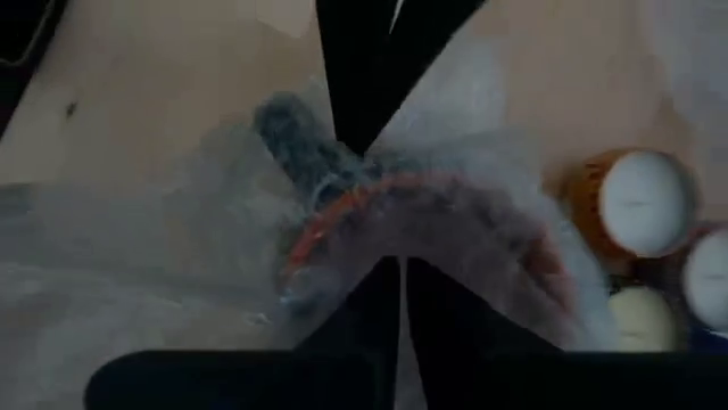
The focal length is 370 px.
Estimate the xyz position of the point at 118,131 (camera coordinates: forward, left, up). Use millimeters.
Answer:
(201, 136, 41)

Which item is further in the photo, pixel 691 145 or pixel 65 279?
pixel 691 145

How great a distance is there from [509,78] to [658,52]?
0.11 meters

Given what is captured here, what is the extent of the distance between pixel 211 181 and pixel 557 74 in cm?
22.2

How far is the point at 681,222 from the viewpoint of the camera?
0.21m

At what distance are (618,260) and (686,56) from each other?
151 millimetres

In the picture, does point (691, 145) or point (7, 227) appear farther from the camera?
point (691, 145)

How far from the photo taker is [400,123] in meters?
0.22

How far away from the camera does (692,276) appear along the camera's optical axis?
209 mm

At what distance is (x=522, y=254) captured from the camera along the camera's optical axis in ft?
0.38

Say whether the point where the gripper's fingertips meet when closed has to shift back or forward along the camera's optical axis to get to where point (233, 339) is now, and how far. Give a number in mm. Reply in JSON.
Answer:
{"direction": "forward", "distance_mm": 92}

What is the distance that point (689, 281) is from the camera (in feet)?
0.69

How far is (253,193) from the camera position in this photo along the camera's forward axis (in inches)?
7.92

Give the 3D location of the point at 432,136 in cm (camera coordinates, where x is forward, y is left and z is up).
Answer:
(22.3, -4.1, 4.3)

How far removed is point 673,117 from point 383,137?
0.642 ft

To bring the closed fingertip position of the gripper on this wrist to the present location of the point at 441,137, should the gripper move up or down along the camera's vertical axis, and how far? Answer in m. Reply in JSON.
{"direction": "up", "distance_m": 0.061}

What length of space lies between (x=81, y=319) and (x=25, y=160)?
0.295ft

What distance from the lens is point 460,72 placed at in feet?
0.74

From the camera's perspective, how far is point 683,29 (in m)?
0.24

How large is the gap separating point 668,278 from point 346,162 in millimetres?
210

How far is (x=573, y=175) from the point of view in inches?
9.03

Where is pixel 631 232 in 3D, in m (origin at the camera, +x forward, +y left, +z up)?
(0.203, -0.148, -0.015)

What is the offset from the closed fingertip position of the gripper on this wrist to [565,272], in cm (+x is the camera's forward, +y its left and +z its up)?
(0.4, -5.1, -0.2)

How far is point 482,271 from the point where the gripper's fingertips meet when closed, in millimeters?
29
